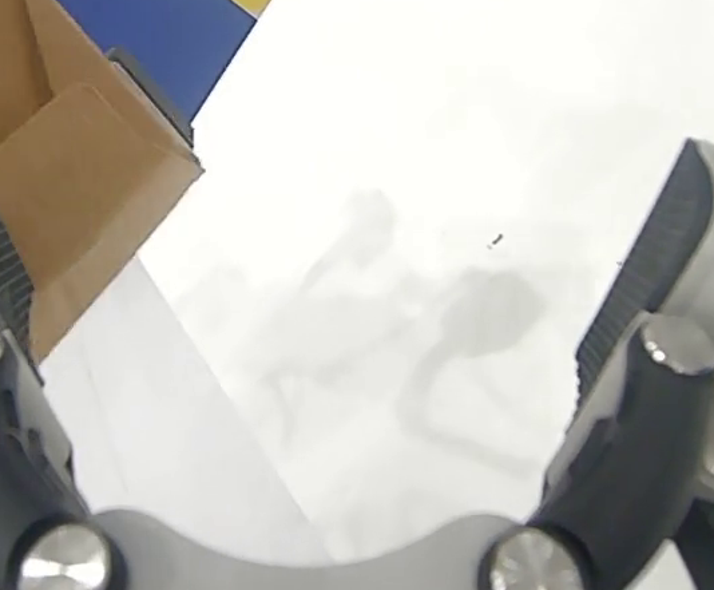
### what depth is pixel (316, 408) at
45.5 cm

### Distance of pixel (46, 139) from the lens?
13.6 cm

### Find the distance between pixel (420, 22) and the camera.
52.4 cm

